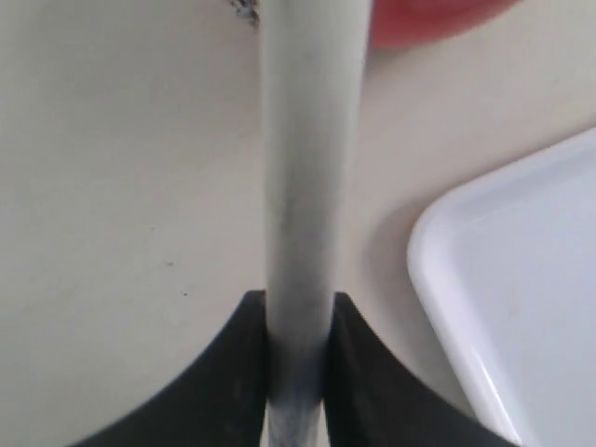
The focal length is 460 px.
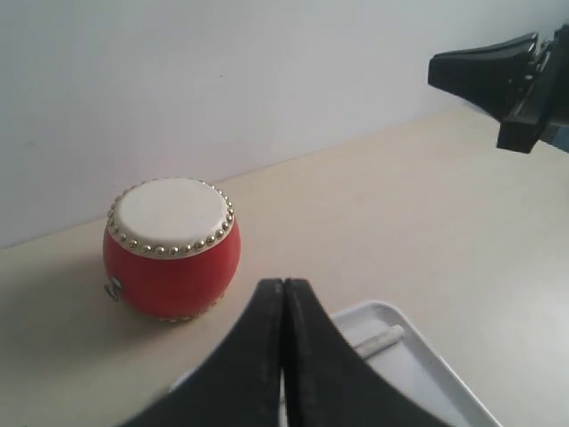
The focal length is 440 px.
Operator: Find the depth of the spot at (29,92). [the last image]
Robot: Roughly 0.449 m.
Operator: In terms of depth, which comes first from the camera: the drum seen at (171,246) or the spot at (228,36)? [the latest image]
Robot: The drum seen at (171,246).
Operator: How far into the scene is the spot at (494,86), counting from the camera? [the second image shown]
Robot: Roughly 0.321 m.
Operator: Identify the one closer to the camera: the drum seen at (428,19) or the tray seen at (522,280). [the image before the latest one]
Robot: The drum.
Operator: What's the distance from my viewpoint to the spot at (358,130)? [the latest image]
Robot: Roughly 0.826 m.
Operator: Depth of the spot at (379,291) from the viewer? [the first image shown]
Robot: Roughly 0.210 m.
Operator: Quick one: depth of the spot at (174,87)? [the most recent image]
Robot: Roughly 0.544 m.
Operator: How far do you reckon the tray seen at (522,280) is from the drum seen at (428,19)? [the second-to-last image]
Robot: Roughly 0.119 m.
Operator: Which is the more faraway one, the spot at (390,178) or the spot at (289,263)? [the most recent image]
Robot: The spot at (390,178).
